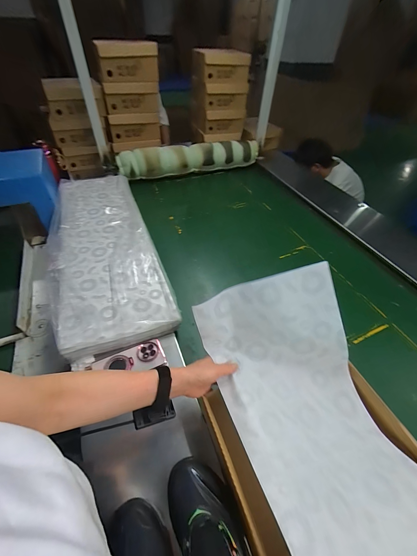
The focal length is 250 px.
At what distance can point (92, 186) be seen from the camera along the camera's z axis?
1.106 metres

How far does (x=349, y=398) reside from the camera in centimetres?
48.5

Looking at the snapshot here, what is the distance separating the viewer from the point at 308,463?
0.384 m

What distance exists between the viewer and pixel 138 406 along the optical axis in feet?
1.289

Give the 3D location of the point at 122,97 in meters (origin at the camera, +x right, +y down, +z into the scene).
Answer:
(-0.425, -0.888, 1.216)

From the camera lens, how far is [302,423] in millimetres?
443

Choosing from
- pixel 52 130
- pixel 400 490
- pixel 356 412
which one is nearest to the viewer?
pixel 400 490

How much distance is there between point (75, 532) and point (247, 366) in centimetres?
34.7

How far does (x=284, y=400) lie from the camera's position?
1.532 feet

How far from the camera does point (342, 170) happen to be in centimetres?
152.8

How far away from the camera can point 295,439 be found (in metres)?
0.411

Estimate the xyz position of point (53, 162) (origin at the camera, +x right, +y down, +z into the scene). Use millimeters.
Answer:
(-724, -538, 1156)

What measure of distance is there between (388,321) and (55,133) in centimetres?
158.9

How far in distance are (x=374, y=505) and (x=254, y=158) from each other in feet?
4.827

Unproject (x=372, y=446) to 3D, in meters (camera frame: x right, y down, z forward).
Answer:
(0.284, 0.292, 0.428)

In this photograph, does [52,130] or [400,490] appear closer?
[400,490]

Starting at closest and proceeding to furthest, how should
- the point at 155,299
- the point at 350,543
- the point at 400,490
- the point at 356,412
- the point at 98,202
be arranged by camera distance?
the point at 350,543 → the point at 400,490 → the point at 356,412 → the point at 155,299 → the point at 98,202

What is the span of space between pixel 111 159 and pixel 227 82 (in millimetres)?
798

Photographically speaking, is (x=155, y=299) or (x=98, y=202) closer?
(x=155, y=299)

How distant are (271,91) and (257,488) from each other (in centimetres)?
172.4

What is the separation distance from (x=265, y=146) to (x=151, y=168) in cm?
80.6

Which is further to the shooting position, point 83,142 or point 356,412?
point 83,142

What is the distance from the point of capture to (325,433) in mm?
437
